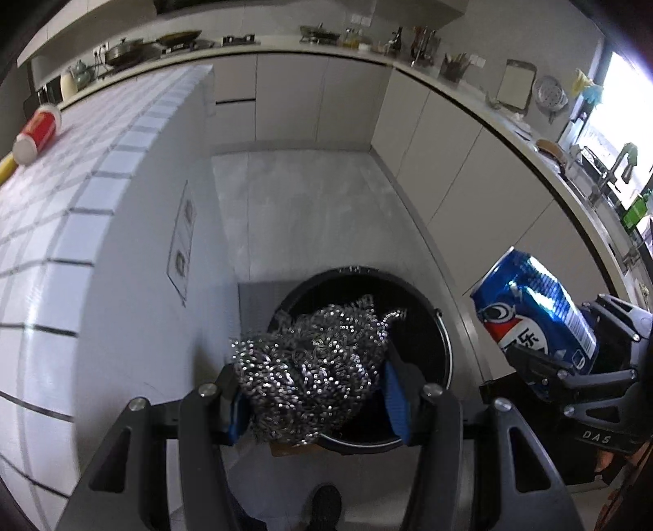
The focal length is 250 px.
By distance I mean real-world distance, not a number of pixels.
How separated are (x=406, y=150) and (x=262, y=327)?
4.163ft

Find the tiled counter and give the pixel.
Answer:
[61, 228]

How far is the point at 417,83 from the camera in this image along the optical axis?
0.99 meters

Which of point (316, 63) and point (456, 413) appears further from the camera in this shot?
point (316, 63)

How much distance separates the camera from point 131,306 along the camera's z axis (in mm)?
142

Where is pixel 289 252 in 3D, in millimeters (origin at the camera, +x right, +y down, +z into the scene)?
(-134, -124, 1169)

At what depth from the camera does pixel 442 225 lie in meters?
1.15

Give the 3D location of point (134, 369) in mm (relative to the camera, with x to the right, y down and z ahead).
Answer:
(-128, 63, 130)

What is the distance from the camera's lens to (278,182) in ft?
4.72

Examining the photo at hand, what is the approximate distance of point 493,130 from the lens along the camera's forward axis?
0.67 m

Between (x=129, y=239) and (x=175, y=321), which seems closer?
(x=129, y=239)

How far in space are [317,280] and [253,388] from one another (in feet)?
0.82

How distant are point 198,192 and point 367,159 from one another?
5.279 feet

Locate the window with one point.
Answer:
[611, 122]

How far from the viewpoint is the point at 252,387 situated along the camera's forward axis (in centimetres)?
8.1

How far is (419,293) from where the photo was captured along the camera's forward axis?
1.111 ft

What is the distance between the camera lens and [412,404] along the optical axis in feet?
0.23

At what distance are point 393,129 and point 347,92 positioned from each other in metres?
0.40

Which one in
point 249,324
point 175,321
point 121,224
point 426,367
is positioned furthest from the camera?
point 249,324
